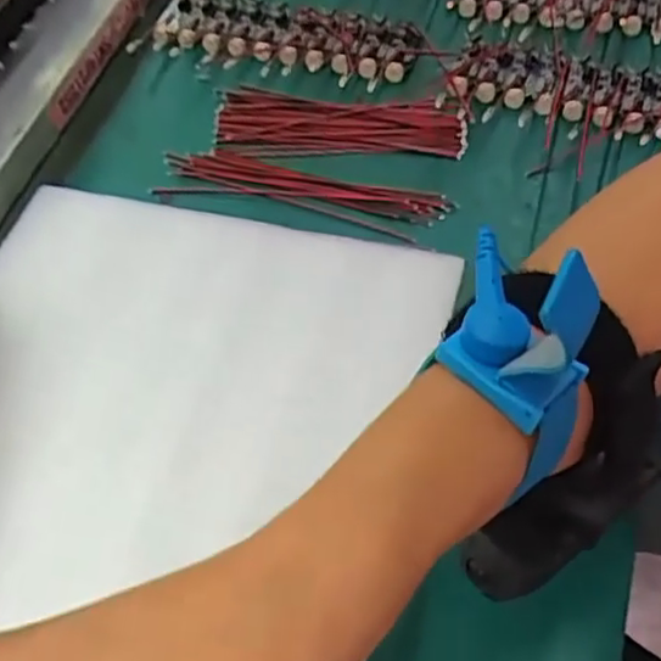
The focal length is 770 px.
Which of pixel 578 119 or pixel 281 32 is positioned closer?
pixel 578 119

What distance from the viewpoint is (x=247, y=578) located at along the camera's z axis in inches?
5.65

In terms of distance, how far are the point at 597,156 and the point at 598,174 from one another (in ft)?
0.034

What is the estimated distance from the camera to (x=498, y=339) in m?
0.181

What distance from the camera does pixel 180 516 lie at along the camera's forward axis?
30.6cm

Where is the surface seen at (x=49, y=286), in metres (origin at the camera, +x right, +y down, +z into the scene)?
(-0.128, -0.020, 0.361)

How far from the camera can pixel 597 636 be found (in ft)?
0.866

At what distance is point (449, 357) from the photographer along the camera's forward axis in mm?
184

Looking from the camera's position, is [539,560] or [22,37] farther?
[22,37]

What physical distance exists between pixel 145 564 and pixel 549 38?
13.68 inches

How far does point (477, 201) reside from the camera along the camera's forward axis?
0.376 m

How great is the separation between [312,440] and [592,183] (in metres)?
0.194

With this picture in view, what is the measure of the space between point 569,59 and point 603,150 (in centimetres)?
7.2

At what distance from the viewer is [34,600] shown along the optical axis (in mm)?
295

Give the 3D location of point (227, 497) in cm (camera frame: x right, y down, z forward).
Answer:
(-4.1, 6.6, 30.7)

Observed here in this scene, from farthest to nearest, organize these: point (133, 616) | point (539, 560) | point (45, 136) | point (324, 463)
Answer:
1. point (45, 136)
2. point (324, 463)
3. point (539, 560)
4. point (133, 616)

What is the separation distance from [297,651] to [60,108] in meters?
0.371

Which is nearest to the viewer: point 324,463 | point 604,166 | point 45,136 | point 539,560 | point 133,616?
point 133,616

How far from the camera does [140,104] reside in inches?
17.72

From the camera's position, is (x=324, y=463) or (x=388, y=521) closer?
(x=388, y=521)

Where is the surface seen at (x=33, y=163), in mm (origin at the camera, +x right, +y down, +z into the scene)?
(-156, -88, 416)

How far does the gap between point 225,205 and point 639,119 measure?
21.6 cm

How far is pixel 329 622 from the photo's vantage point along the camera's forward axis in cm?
13.9
